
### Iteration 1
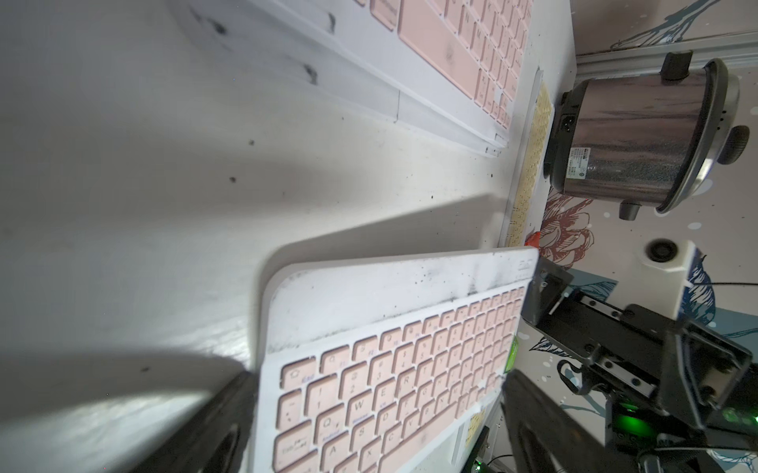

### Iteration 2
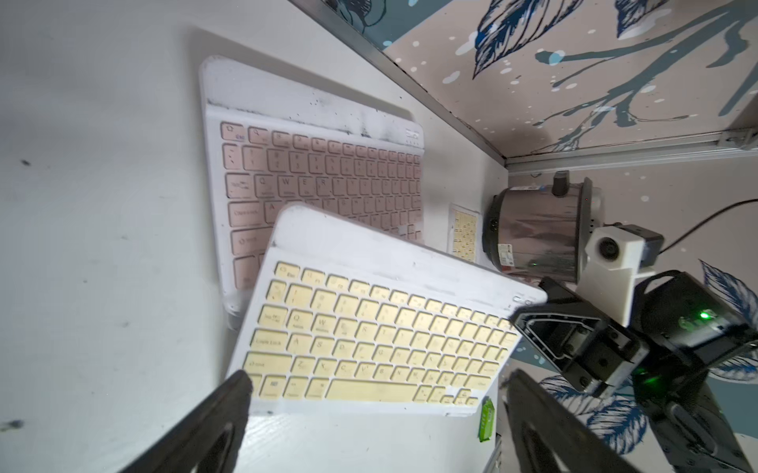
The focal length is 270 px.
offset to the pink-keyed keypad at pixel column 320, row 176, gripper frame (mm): left: 48, up: 26, forward: 155
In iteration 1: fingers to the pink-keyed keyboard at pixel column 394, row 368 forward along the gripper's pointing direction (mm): 29
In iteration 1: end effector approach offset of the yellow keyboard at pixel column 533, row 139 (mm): 301
